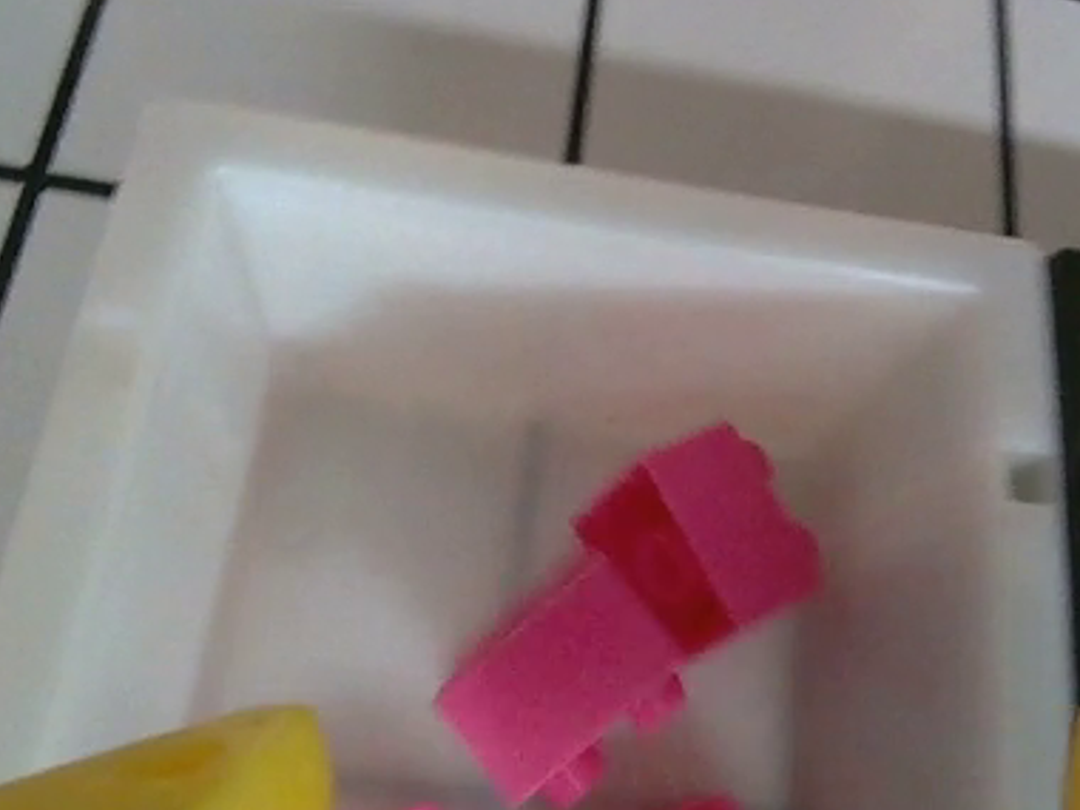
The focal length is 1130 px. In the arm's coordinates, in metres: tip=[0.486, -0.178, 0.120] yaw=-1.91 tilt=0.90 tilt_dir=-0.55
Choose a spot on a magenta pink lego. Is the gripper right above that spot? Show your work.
Magenta pink lego: at (692, 547)
Where the gripper would land: (541, 798)
Offset right in the picture ≈ 0.020 m
Offset up in the picture ≈ 0.037 m
Picture right, in the arm's axes = (cos(yaw), sin(yaw)) = (cos(-1.91), sin(-1.91)) = (-0.333, -0.943)
Picture up, in the arm's axes = (-sin(yaw), cos(yaw)) = (0.943, -0.333)
Move = offset right × picture right + offset up × picture up = 0.020 × (-0.333, -0.943) + 0.037 × (0.943, -0.333) = (0.028, -0.031) m
New position = tip + move = (0.486, -0.178) + (0.028, -0.031) = (0.514, -0.209) m
Length of the move = √(0.028² + (-0.031)²) = 0.042 m
Lined up (within 0.02 m)? 0.042 ≥ 0.02, so no
